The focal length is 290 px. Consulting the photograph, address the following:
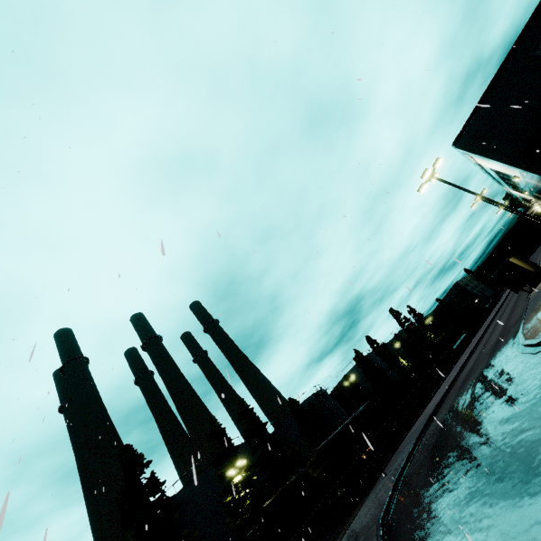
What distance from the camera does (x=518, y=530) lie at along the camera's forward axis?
19.3 ft

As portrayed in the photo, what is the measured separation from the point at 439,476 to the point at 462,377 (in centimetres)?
2125

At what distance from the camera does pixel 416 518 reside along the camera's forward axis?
11.4 metres

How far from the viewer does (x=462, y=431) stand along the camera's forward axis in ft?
49.3

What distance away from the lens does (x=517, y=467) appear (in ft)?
25.3

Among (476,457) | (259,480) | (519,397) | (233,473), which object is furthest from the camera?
(259,480)

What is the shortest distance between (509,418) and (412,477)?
9.24 m

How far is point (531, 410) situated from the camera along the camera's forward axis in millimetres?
9659

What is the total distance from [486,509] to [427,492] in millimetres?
6272

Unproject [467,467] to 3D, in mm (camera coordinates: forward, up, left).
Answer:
(10824, -7115, -7119)

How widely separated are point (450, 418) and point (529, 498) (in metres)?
16.2

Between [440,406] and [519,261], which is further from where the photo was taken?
[519,261]

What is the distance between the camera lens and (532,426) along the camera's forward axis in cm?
873

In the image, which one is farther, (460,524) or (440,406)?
(440,406)

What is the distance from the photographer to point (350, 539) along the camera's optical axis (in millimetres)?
17287

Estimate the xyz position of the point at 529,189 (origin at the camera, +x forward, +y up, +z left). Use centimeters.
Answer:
(2234, 625, -1975)

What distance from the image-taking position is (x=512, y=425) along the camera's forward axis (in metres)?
10.1

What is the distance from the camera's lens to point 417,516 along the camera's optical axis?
37.8 feet

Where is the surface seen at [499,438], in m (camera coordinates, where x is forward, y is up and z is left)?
(10.20, -5.72, -7.83)

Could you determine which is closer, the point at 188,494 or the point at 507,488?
the point at 507,488

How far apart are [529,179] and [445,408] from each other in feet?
61.2

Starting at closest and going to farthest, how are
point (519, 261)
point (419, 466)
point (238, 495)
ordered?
point (419, 466) < point (238, 495) < point (519, 261)

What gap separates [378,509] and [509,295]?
74.1 m
